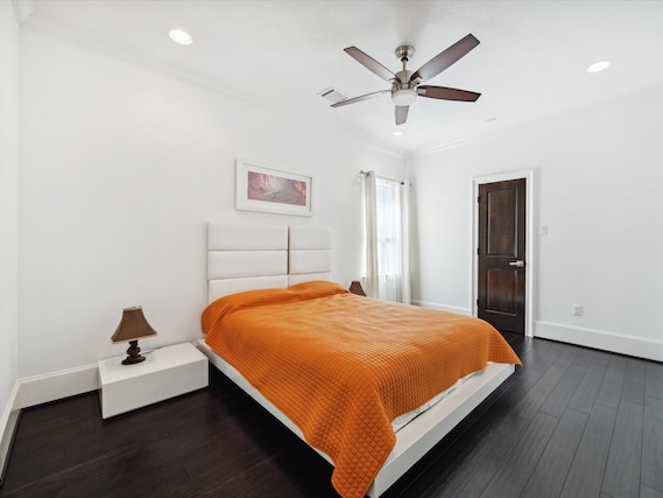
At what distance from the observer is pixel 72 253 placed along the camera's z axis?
2380mm

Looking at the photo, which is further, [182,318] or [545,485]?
[182,318]

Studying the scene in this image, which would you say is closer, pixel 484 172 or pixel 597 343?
pixel 597 343

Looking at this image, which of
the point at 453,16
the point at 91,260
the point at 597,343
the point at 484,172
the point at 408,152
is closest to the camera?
the point at 453,16

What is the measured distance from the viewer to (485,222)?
4.17 metres

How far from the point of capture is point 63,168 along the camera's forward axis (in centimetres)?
235

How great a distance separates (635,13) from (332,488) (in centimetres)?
342

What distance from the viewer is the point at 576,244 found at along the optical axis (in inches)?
132

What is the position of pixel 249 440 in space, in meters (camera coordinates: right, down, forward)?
(-0.48, 1.14, 1.82)

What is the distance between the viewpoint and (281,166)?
3519 mm

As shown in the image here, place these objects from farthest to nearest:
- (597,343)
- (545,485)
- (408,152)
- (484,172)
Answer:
(408,152), (484,172), (597,343), (545,485)

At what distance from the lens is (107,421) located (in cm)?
205

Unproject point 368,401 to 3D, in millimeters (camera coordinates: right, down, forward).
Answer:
(169, 674, 1321)

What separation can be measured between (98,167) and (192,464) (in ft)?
7.40

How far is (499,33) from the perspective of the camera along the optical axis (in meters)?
2.16

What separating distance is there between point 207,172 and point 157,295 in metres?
1.24

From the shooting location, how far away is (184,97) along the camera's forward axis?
289 cm

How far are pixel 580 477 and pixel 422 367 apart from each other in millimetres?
914

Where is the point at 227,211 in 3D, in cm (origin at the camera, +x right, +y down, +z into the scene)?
(-105, -38, 314)

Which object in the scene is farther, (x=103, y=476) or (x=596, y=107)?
(x=596, y=107)

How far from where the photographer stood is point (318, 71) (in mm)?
2772

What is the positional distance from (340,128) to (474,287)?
9.73ft

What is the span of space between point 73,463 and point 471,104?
14.3ft
